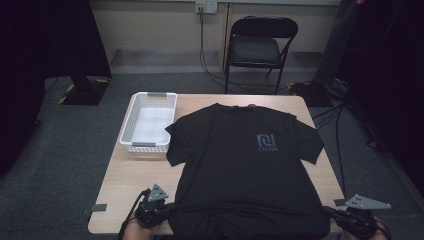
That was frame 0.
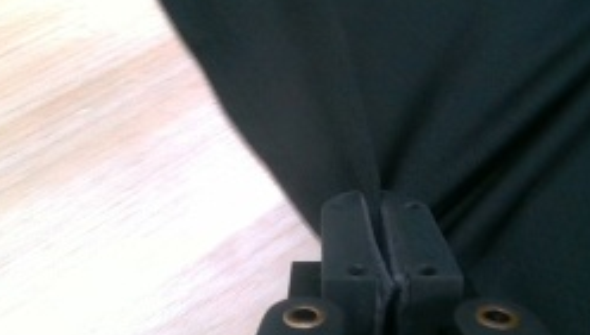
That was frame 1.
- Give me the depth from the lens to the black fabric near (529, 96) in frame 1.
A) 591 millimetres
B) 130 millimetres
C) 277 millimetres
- B) 130 millimetres
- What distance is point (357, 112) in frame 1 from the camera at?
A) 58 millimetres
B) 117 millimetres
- B) 117 millimetres
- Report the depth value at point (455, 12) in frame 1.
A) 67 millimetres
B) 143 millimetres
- B) 143 millimetres
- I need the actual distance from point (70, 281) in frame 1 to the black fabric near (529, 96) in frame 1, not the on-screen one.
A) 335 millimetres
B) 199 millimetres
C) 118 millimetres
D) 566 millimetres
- C) 118 millimetres
